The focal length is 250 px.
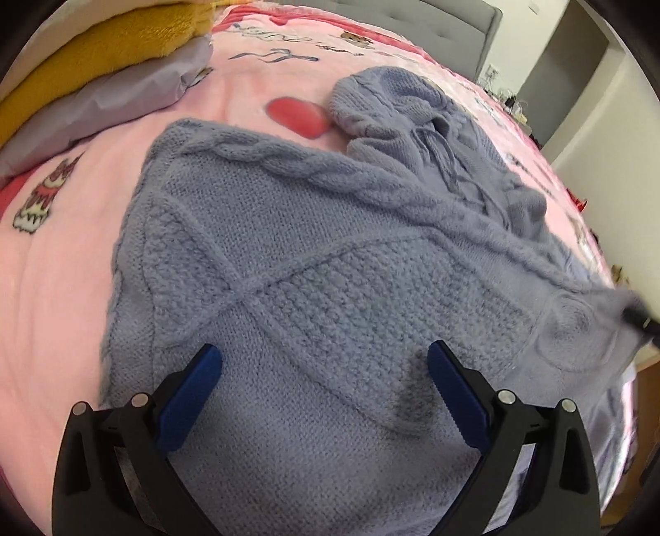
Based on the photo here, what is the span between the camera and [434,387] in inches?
4.25

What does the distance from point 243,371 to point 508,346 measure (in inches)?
5.81

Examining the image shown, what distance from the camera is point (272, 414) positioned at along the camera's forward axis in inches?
3.74

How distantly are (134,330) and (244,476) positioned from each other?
0.082 meters

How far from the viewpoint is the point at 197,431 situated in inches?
3.35

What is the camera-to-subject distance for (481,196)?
21.4 centimetres

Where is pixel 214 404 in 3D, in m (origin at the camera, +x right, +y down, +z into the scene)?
(-0.048, 0.055, 0.091)

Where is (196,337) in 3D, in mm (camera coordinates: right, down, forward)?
(-57, 26, 98)

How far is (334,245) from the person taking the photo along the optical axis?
0.117 metres

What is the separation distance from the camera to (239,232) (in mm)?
110

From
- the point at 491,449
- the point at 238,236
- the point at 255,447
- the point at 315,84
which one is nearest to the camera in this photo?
the point at 491,449

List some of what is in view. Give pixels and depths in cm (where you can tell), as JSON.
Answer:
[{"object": "pink bed", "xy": [62, 268]}, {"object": "blue-grey knitted sweater", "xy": [330, 288], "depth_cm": 11.3}]

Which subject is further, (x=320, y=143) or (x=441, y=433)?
(x=320, y=143)

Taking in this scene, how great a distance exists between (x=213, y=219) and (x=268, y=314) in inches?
1.97

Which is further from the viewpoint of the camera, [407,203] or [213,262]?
[407,203]

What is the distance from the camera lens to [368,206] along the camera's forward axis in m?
0.126

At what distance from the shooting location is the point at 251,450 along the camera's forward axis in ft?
0.281

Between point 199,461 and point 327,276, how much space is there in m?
0.105
